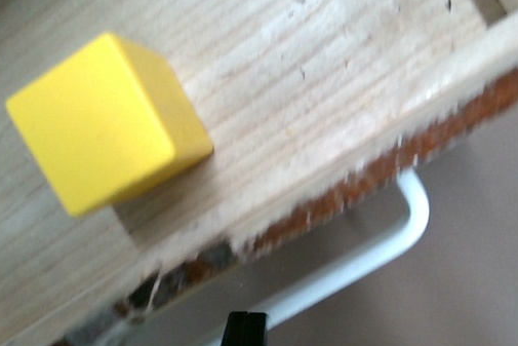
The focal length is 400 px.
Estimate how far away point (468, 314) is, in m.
0.288
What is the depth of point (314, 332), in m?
0.308
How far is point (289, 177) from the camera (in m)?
0.146
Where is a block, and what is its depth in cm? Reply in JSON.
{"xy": [108, 124], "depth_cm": 13.8}
